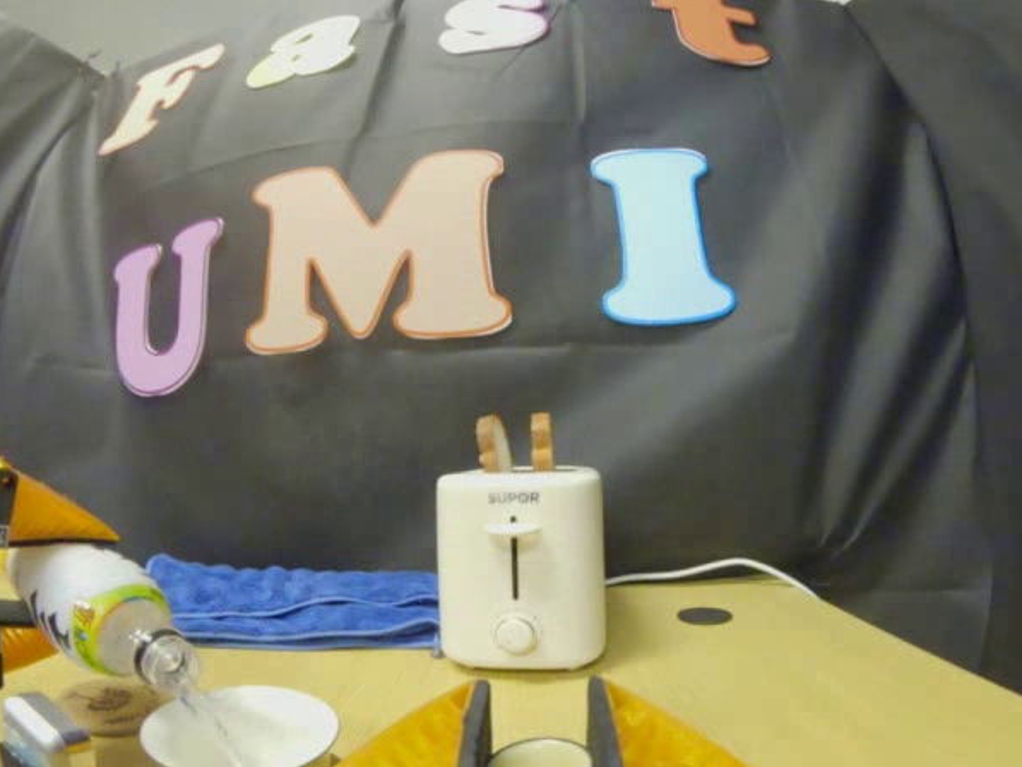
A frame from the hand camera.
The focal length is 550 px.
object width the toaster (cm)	13.3
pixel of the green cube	no green cube visible
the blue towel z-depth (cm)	51.6
